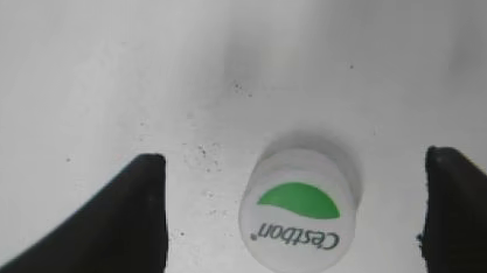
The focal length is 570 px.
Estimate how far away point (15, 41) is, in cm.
15.8
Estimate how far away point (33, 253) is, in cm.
8.2
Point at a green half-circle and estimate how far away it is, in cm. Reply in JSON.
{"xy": [307, 202], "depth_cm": 14.6}
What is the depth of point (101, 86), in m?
0.16
